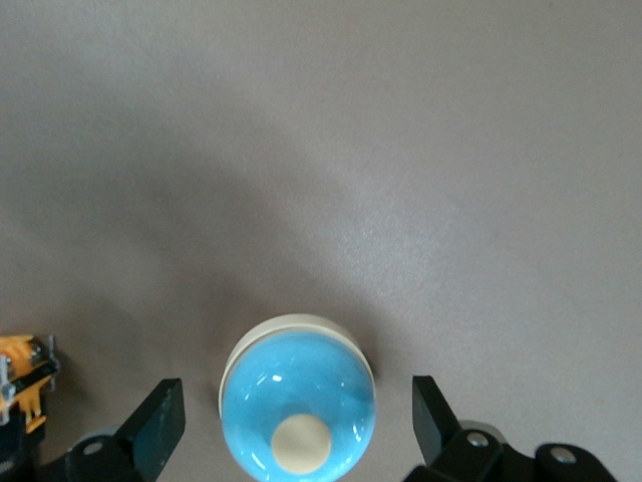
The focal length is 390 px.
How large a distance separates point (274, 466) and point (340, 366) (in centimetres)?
3.8

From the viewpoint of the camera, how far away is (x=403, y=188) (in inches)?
6.38

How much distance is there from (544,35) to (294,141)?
0.378 feet

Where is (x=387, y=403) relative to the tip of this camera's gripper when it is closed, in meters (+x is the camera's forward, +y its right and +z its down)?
(0.006, 0.039, 0.011)

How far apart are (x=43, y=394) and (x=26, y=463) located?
0.217ft

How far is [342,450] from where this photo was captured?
5.04 inches

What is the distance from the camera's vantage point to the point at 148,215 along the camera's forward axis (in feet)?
0.500

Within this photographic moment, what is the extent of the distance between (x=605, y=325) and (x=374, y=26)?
0.551ft

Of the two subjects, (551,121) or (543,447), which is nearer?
(543,447)

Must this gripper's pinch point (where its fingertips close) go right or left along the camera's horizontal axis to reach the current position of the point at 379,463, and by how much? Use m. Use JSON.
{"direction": "right", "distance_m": 0.036}

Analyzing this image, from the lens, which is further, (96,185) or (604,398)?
(604,398)

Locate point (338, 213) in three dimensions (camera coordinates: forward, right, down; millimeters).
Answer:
(160, 6, -12)

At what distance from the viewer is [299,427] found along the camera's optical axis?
12.3cm

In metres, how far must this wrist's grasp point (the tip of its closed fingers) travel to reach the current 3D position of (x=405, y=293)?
0.060

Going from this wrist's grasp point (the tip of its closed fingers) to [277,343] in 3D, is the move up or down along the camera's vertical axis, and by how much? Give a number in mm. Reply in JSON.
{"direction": "up", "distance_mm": 23}

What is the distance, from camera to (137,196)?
0.497ft

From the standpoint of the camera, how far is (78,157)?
14.8 centimetres

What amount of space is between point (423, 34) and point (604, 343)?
160 mm

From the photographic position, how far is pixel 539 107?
0.165m

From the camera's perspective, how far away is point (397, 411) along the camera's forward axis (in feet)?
0.558

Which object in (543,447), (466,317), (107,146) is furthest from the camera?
(466,317)

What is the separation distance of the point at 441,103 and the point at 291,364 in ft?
0.391

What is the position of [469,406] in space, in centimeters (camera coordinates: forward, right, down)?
(17.4, 6.6, 7.4)

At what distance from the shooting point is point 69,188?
14.8 cm

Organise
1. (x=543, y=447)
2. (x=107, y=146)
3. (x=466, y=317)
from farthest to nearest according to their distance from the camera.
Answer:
1. (x=466, y=317)
2. (x=107, y=146)
3. (x=543, y=447)

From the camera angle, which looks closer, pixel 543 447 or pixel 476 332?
pixel 543 447

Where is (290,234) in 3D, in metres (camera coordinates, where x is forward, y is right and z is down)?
(0.159, -0.013, -0.003)
